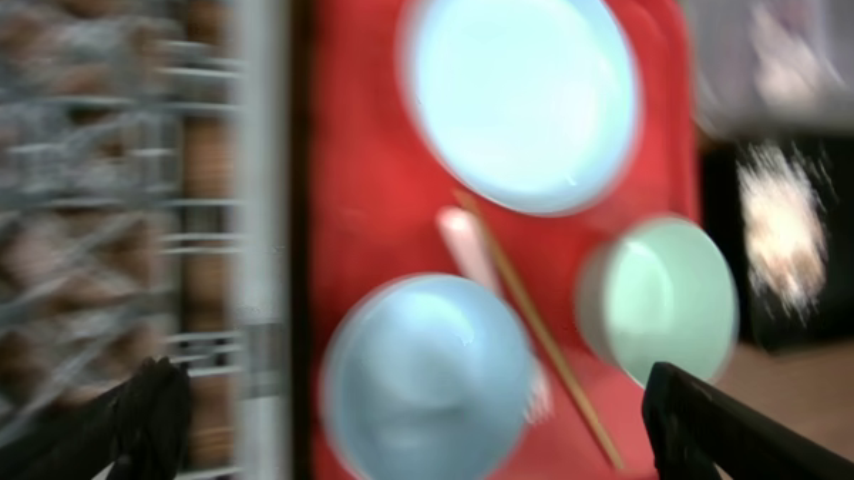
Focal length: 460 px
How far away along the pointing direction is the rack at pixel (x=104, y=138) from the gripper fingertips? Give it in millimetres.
161mm.
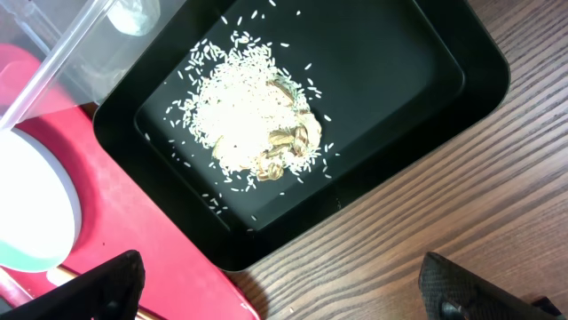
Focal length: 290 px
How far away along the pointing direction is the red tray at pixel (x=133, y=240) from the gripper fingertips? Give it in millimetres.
184mm.
